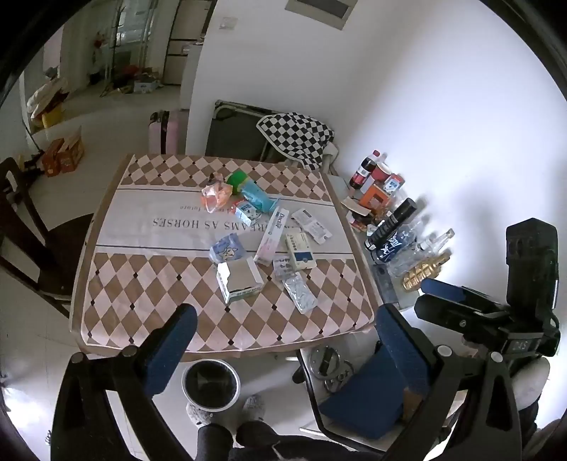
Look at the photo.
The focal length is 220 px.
Where in the image can you see the tabletop?
=> [148, 304]
Do you have the orange wrapper in sight? (Y/N)
=> Y
